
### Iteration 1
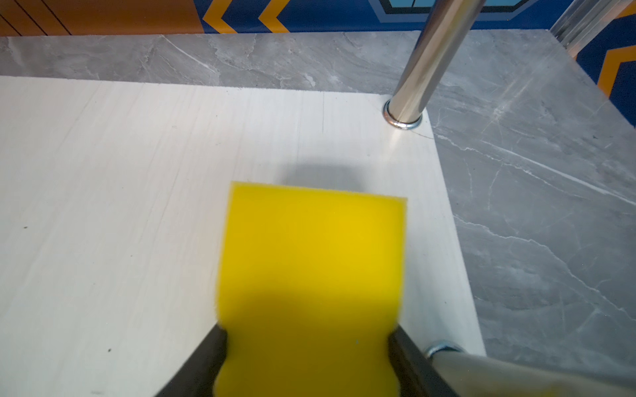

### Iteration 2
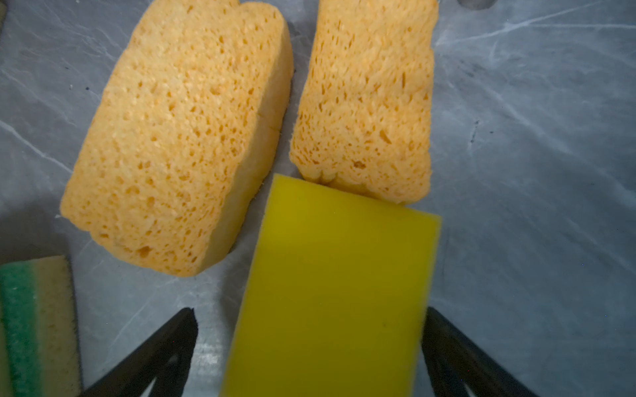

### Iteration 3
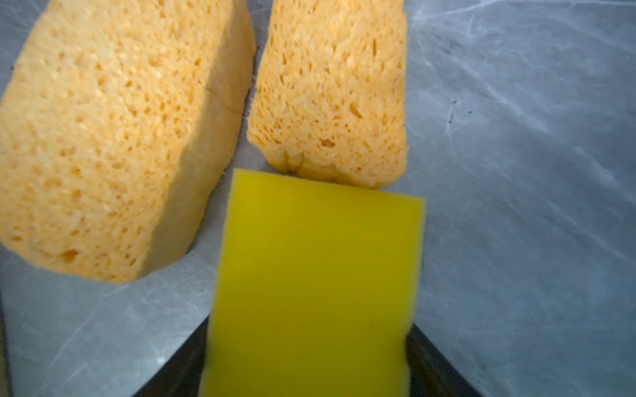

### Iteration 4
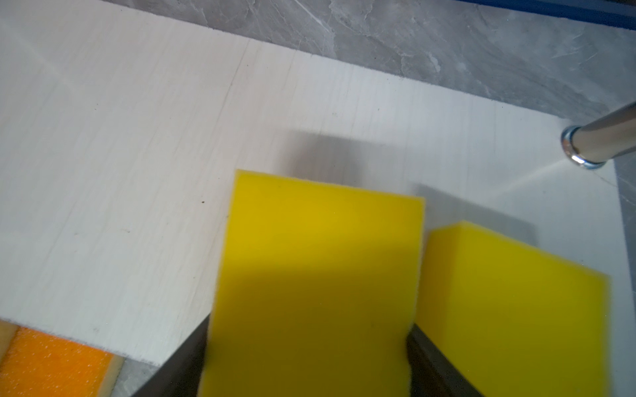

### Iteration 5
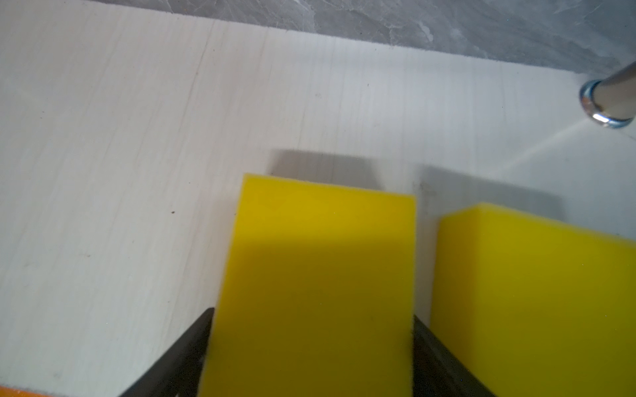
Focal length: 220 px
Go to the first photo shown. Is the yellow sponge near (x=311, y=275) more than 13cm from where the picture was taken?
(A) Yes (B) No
B
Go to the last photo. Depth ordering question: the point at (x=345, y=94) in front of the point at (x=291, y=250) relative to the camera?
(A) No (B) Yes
A
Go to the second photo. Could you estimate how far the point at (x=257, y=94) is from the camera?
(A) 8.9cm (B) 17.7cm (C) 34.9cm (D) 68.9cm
A
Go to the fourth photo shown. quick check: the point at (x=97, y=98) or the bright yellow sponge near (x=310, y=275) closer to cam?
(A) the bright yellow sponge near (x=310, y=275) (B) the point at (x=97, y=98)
A
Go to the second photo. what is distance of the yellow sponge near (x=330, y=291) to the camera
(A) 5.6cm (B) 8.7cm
B
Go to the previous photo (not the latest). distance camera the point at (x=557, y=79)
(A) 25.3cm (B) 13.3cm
A
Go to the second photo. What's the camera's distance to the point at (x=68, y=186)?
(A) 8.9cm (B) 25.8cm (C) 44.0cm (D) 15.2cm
A
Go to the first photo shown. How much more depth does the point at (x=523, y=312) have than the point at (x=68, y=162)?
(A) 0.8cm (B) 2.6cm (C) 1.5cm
B
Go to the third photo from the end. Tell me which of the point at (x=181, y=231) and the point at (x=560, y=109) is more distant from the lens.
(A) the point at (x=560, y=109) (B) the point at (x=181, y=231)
A
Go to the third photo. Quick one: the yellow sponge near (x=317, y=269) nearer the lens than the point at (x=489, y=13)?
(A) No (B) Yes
B
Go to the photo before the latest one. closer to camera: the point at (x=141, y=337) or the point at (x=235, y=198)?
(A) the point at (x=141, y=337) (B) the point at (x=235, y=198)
B
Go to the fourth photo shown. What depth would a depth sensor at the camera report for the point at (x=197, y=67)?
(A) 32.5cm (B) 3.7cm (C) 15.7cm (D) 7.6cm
C
